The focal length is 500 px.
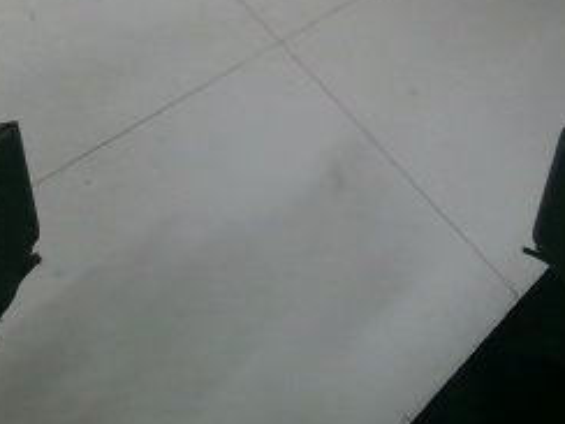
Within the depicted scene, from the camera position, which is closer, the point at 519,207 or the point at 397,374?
the point at 397,374

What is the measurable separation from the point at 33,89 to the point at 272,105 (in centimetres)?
7.0

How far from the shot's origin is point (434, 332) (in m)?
0.140

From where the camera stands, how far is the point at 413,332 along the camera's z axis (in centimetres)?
13.9

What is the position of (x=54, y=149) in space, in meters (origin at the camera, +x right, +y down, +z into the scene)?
(-0.063, -0.017, 0.134)

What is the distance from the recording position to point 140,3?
15.9 centimetres

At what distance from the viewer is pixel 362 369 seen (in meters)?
0.132

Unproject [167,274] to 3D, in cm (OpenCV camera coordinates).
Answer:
(-3.0, 1.6, 12.9)

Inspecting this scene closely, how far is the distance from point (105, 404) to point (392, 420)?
0.070 meters

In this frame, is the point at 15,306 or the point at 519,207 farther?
the point at 519,207

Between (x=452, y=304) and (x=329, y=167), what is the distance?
5.2 centimetres

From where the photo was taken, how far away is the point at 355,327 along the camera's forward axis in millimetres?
135

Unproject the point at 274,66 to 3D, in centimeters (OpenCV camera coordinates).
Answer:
(-0.3, -4.7, 16.2)

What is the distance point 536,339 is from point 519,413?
0.021m

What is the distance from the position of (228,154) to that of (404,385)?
0.078m

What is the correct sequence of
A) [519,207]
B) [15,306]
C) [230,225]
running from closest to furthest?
[15,306], [230,225], [519,207]

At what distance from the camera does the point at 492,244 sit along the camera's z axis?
15.5cm

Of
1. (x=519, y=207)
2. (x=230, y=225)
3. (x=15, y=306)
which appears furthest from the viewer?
(x=519, y=207)

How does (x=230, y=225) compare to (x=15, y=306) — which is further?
(x=230, y=225)

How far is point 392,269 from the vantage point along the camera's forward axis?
5.68 inches

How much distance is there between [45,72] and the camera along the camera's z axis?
142 millimetres

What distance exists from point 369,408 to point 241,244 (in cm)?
5.2

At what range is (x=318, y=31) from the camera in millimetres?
171
